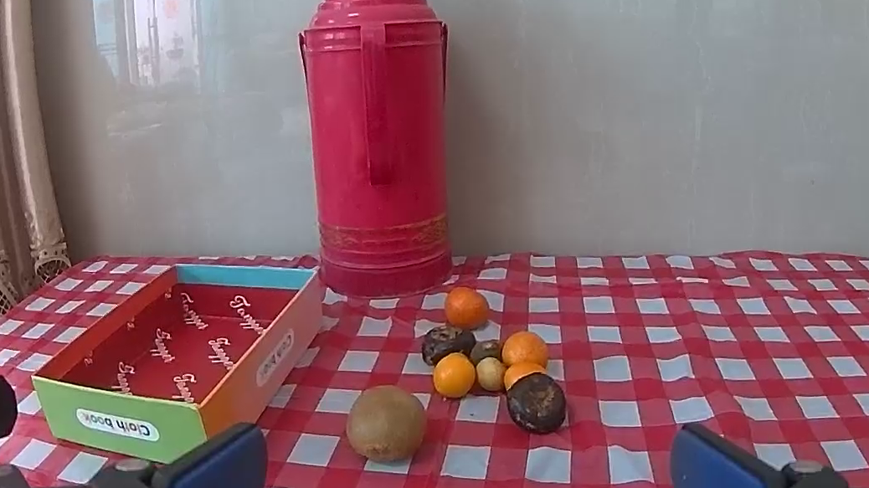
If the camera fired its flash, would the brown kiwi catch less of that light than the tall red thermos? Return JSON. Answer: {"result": "no"}
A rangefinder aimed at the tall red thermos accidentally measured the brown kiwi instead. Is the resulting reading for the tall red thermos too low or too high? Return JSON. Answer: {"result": "too low"}
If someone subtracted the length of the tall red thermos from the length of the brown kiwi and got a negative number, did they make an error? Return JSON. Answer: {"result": "no"}
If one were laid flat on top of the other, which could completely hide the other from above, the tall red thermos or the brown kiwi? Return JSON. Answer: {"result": "the tall red thermos"}
